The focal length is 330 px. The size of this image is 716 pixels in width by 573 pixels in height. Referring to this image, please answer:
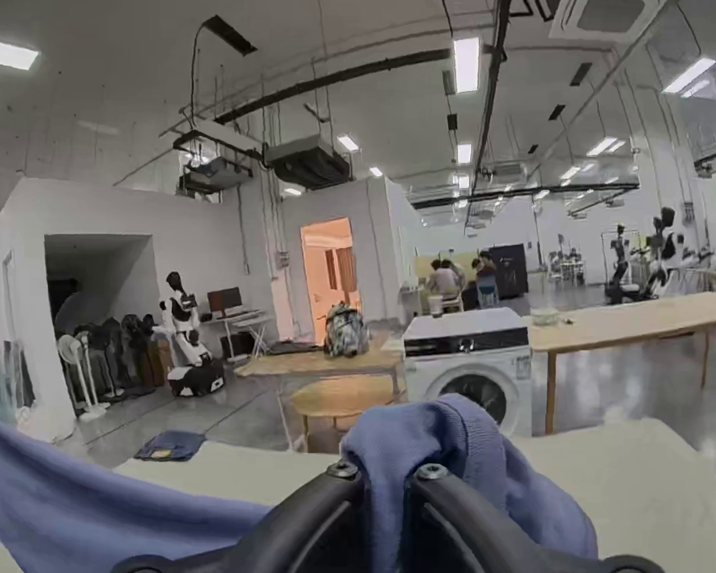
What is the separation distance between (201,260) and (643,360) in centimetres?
683.7

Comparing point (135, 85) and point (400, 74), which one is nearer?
point (135, 85)

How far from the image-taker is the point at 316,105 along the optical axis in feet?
22.686

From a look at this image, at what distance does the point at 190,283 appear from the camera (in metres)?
5.328

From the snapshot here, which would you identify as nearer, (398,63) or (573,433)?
(573,433)

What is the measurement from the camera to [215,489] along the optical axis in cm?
86.1

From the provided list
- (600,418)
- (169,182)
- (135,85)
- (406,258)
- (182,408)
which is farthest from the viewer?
(406,258)

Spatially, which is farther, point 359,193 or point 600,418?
point 359,193

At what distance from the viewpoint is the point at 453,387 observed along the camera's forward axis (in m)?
1.443

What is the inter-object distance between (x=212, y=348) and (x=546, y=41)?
858.3 centimetres

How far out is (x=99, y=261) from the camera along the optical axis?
507.7 cm

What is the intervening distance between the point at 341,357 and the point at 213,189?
576.0cm

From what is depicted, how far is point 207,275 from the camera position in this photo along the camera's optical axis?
225.03 inches

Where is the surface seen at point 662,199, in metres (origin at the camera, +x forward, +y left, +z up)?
(4.108, -5.547, 1.759)

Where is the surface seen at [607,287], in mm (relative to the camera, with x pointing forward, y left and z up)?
(5059, -4781, 54)

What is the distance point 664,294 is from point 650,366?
3.818 ft

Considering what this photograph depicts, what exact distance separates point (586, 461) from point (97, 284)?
7315 mm

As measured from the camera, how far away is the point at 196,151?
542.4 centimetres

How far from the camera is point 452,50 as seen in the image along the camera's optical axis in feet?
9.401

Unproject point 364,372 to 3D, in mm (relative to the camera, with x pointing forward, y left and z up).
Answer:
(1615, -32, -437)

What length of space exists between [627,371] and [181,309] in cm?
506.2

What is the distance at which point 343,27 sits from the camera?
429.3 centimetres

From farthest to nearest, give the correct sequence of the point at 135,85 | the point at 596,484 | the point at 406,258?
the point at 406,258 → the point at 135,85 → the point at 596,484
